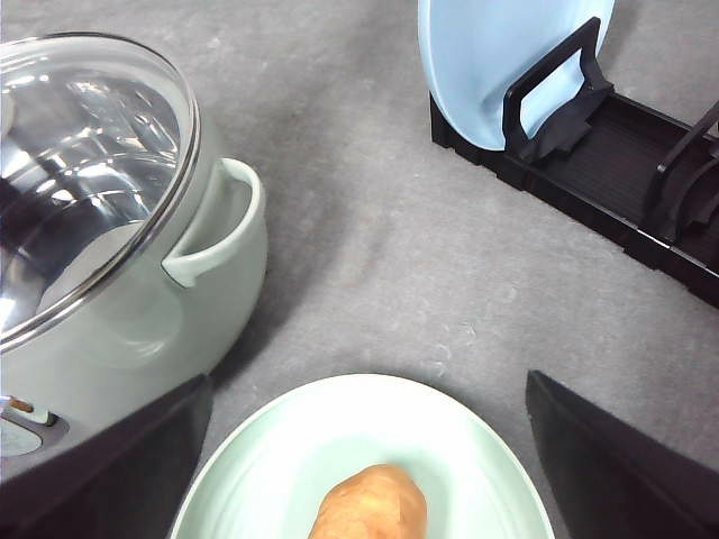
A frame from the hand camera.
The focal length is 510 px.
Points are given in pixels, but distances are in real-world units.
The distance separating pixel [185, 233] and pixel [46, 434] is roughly 13.1 cm.
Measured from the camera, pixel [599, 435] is 9.4 cm away.
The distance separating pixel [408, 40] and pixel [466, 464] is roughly 40.9 cm.
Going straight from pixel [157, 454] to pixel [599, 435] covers 8.2 cm.
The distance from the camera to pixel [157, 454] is 9.7 cm.
